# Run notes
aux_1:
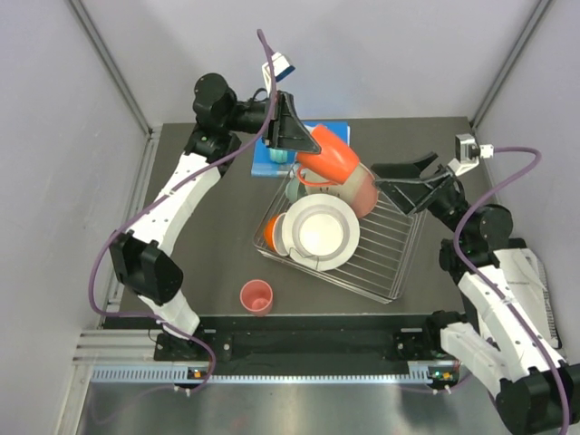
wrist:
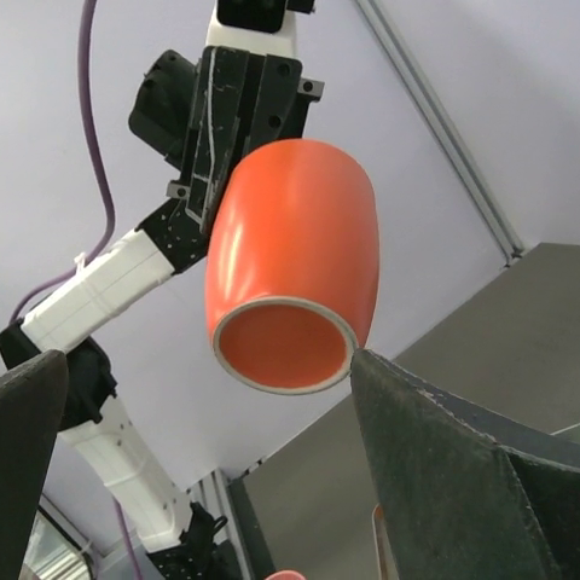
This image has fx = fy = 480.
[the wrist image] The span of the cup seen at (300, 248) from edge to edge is 7.1 centimetres.
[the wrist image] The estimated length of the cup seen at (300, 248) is 11.8 centimetres.
